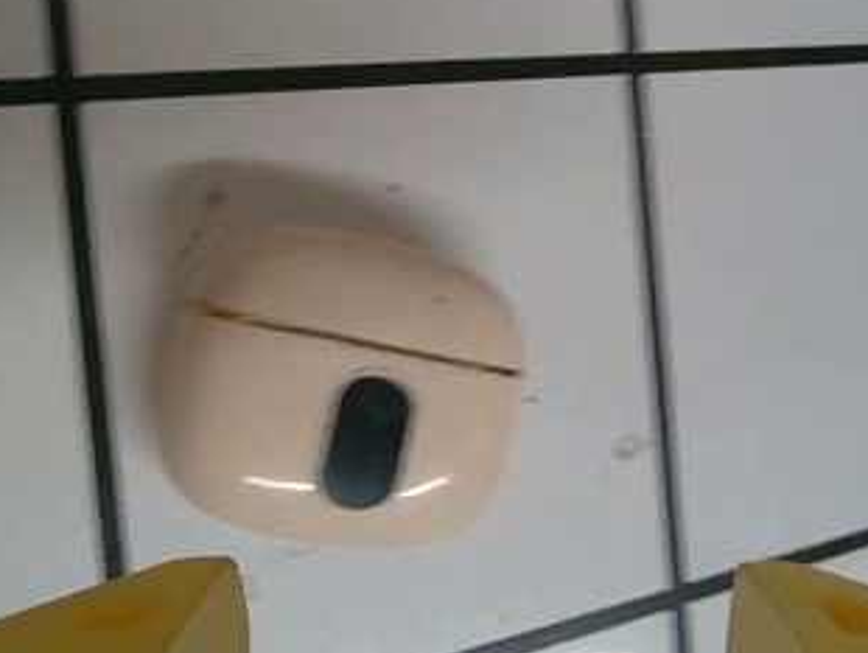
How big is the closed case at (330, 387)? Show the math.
Physical size ~ 5.2 cm
Endpoints: (169, 355), (512, 424)
Size in the image = sqrt((512 - 169)**2 + (424 - 355)**2) = 350 px
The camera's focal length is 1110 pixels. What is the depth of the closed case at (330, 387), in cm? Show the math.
Depth = focal length * physical size / size in the image = 1110 * 5.2 / 350 = 16.5 cm
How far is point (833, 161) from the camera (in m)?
0.23
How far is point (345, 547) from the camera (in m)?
0.16
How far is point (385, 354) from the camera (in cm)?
15.8
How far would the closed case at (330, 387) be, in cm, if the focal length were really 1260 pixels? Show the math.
Depth = focal length * physical size / size in the image = 1260 * 5.2 / 350 = 18.7 cm
